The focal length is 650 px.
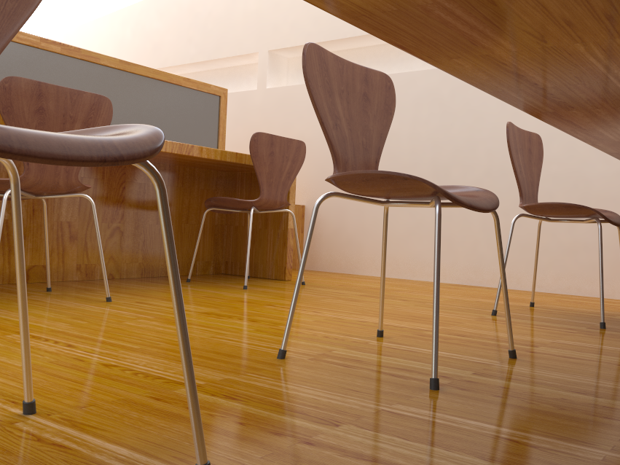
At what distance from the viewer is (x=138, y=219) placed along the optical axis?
3.10 m

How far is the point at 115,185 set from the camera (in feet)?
9.80

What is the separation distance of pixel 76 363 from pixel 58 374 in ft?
0.32

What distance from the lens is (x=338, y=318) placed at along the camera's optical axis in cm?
201

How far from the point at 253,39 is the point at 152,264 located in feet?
6.64

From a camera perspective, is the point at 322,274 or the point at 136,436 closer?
the point at 136,436

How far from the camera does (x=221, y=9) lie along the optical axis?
184 inches

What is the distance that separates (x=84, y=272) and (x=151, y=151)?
2379 mm

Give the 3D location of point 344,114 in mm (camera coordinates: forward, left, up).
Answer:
(1508, -82, 277)

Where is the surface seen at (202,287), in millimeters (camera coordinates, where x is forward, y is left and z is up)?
(2793, 460, -236)

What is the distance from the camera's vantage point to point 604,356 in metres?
1.56

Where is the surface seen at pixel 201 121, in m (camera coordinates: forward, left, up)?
(3.45, 0.58, 0.59)

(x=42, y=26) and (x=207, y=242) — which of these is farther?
(x=42, y=26)

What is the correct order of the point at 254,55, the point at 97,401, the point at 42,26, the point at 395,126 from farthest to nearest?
the point at 42,26 > the point at 254,55 > the point at 395,126 > the point at 97,401

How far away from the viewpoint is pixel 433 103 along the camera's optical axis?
365 cm

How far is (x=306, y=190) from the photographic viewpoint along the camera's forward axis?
4182 mm

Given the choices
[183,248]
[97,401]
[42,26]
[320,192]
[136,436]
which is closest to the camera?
[136,436]

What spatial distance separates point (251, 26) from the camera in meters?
4.50

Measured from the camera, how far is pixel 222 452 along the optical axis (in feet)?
2.66

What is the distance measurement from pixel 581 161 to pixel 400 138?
41.0 inches

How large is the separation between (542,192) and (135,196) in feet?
6.62

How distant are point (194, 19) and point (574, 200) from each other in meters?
3.11

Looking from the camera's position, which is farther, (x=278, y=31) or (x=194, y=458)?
(x=278, y=31)
